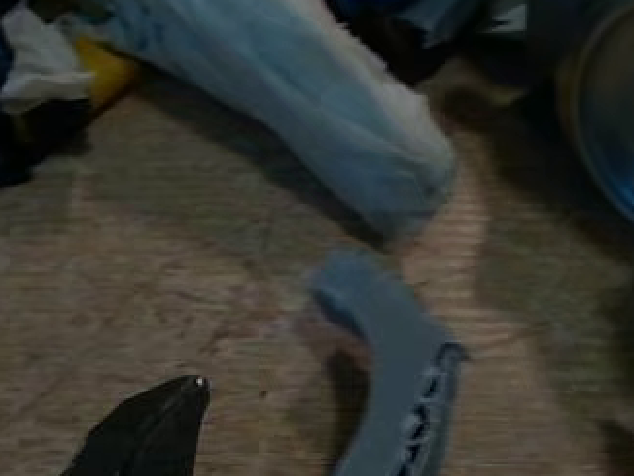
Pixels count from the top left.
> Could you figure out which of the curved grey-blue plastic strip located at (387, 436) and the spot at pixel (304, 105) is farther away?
the spot at pixel (304, 105)
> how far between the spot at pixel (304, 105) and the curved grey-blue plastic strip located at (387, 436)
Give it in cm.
approximately 6.3 cm
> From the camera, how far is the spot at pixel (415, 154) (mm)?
approximately 133 mm
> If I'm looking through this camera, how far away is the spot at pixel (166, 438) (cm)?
approximately 9.2 cm
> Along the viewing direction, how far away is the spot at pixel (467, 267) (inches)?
approximately 5.7 in
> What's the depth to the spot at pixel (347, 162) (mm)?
approximately 141 mm
